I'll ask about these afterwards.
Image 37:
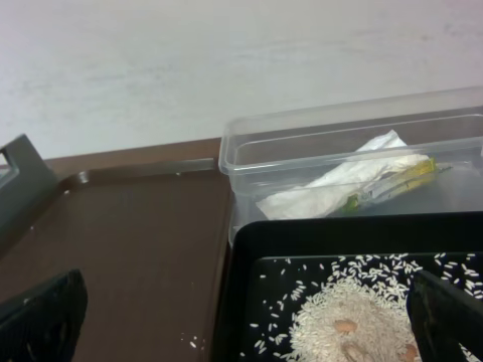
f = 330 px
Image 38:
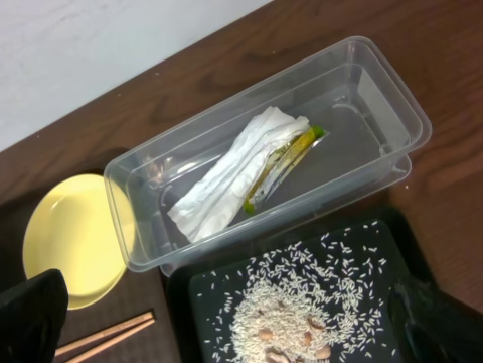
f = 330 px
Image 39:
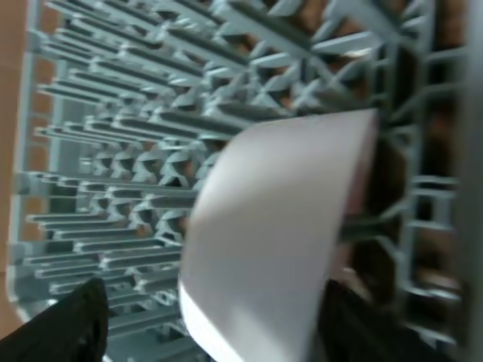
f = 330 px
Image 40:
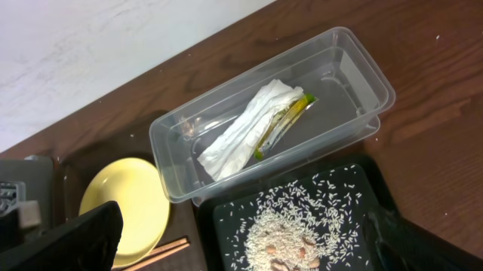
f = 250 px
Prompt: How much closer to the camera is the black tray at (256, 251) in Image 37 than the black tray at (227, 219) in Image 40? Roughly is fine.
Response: 3 inches

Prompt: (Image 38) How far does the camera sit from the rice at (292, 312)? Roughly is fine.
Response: about 15 inches

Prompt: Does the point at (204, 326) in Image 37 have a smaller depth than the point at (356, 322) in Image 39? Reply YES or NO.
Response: NO

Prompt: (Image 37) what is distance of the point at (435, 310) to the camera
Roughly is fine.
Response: about 3 inches

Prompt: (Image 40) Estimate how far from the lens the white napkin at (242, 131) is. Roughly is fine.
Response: about 16 inches

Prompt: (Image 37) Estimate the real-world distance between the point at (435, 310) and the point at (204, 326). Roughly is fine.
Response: about 9 inches

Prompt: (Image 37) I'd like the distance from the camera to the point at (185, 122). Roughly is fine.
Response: about 24 inches

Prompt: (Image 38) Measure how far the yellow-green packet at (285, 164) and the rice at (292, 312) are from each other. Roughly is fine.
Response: about 7 inches

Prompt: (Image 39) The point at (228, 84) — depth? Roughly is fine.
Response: about 10 inches

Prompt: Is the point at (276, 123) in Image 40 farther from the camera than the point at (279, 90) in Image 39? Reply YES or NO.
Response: YES

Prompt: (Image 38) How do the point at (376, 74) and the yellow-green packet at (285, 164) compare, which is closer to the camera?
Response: the point at (376, 74)

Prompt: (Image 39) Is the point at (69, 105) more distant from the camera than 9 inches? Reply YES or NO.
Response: YES

